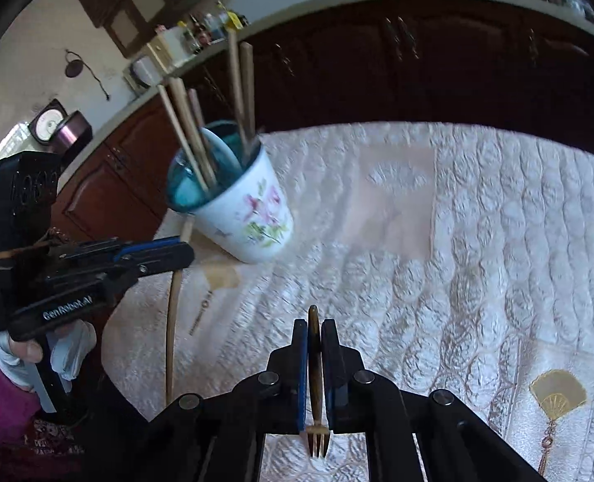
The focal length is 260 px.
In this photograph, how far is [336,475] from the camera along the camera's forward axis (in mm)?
133

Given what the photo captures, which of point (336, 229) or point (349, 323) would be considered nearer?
point (349, 323)

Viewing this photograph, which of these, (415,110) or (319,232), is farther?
(415,110)

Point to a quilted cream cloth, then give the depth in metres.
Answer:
(492, 259), 0.187 metres

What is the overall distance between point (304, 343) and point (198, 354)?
21.1 centimetres

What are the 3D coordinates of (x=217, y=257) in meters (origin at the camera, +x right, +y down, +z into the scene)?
(-0.108, 0.021, 0.335)

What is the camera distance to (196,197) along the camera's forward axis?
11.41 inches

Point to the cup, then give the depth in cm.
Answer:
(247,221), 25.1 cm

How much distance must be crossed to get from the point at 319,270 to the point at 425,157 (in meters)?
0.179

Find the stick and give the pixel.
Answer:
[172,312]

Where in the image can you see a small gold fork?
(314, 378)

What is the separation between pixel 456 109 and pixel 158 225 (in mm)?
1470

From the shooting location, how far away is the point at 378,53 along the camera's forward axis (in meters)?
0.626

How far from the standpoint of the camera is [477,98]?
577mm

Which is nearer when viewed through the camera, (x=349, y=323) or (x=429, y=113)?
(x=349, y=323)

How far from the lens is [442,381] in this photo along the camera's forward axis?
0.492 ft

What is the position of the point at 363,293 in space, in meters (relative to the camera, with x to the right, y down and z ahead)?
(0.061, 0.048, 0.227)

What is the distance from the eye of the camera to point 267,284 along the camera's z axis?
27.8 centimetres

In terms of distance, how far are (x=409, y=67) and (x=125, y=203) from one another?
1339mm

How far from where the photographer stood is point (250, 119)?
0.207 m

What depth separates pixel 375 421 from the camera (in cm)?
5.5
